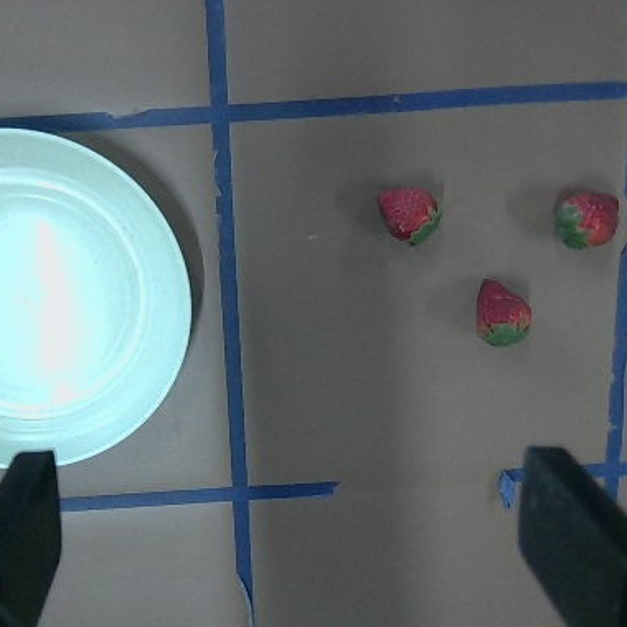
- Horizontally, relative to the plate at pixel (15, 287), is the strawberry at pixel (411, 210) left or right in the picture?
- right
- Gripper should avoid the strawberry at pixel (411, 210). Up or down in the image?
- down
